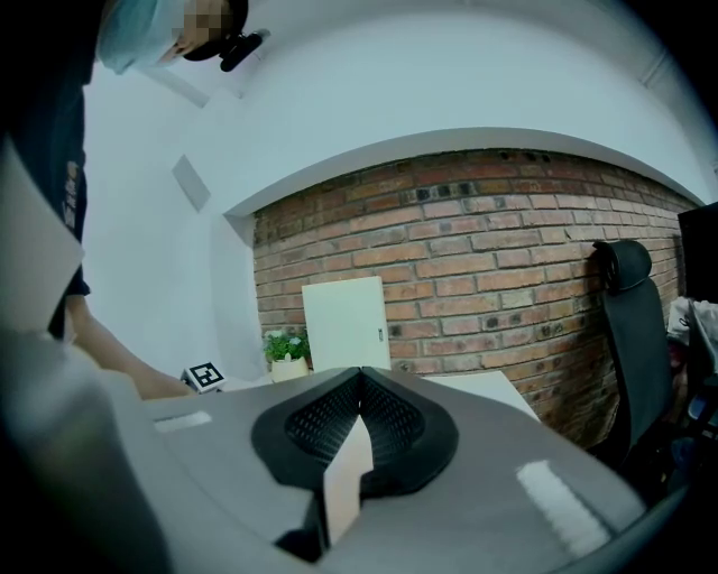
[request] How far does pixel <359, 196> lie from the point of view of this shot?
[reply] About 21.2 in.
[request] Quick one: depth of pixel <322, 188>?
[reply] About 22.9 in.
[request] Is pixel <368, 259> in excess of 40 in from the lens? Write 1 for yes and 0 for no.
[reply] 0
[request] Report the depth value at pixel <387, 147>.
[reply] About 15.3 in.
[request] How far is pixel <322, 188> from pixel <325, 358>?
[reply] About 23.4 in.
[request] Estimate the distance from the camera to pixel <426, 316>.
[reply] About 18.6 in.
